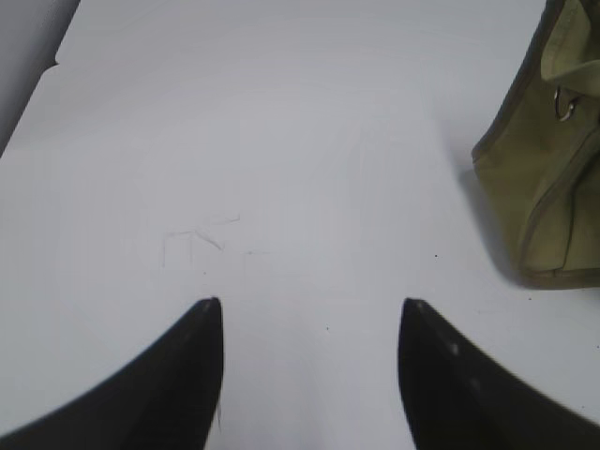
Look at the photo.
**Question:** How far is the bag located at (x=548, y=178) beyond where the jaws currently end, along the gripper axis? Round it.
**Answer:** About 15 cm along the axis.

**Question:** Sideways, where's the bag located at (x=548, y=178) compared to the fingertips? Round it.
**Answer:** Looks like 13 cm right.

